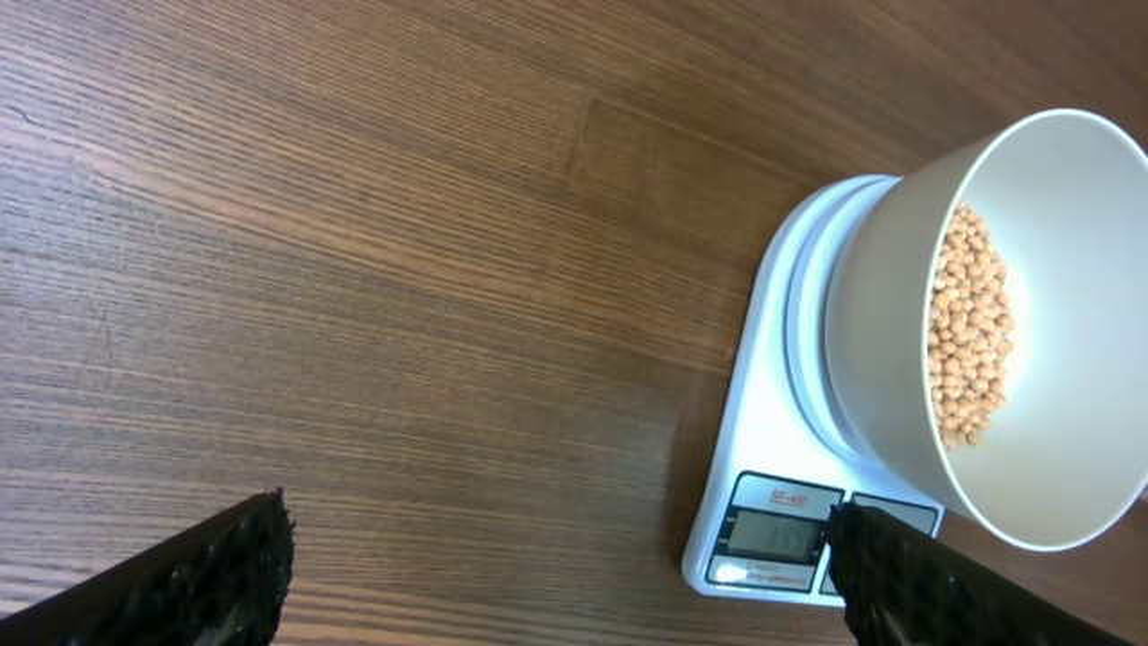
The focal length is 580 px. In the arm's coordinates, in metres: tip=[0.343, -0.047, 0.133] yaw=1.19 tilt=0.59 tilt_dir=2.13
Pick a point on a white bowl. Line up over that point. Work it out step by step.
White bowl: pixel (1050, 476)
Going straight down, the gripper lands at: (439, 411)
Gap right in the image ≈ 0.253 m
Gap up in the image ≈ -0.028 m
Image right, in the arm's axes = (cos(yaw), sin(yaw)) = (cos(1.19), sin(1.19)) = (0.372, 0.928)
Image up, in the arm's axes = (-sin(yaw), cos(yaw)) = (-0.928, 0.372)
Move = gap right × image right + gap up × image up = 0.253 × (0.372, 0.928) + (-0.028) × (-0.928, 0.372) = (0.120, 0.224) m
New position = tip + move = (0.343, -0.047) + (0.120, 0.224) = (0.463, 0.177) m
Length of the move = √(0.120² + 0.224²) = 0.254 m
Lined up before the move (within 0.02 m)? 0.254 ≥ 0.02, so no
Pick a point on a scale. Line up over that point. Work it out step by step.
Scale: pixel (795, 465)
Going straight down, the gripper lands at: (439, 411)
Gap right in the image ≈ 0.160 m
Gap up in the image ≈ -0.029 m
Image right, in the arm's axes = (cos(yaw), sin(yaw)) = (cos(1.19), sin(1.19)) = (0.372, 0.928)
Image up, in the arm's axes = (-sin(yaw), cos(yaw)) = (-0.928, 0.372)
Move = gap right × image right + gap up × image up = 0.160 × (0.372, 0.928) + (-0.029) × (-0.928, 0.372) = (0.086, 0.138) m
New position = tip + move = (0.343, -0.047) + (0.086, 0.138) = (0.429, 0.091) m
Length of the move = √(0.086² + 0.138²) = 0.163 m
Lined up before the move (within 0.02 m)? 0.163 ≥ 0.02, so no
